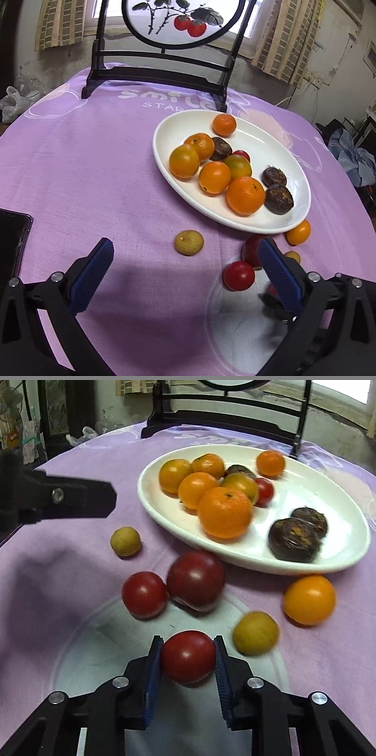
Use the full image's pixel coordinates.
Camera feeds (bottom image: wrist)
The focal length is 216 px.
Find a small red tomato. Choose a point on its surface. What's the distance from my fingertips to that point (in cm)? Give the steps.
Where the fingertips would meet: pixel (190, 646), depth ≈ 12.9 cm
Small red tomato: pixel (188, 656), depth ≈ 10.3 cm
Ahead = object depth − fingertip depth = 10.3 − 12.9 = -2.6 cm
Right of the fingertips ≈ -0.1 cm
Down from the fingertips ≈ -0.2 cm
Total distance = √(ahead² + right² + down²) = √((-2.6)² + (-0.1)² + (-0.2)²) = 2.6 cm
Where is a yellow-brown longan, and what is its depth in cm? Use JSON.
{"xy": [255, 633], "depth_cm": 11.7}
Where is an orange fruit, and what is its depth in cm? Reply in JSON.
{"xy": [310, 600], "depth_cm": 12.3}
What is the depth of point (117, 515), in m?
0.212
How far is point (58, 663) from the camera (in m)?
0.122
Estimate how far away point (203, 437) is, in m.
0.382
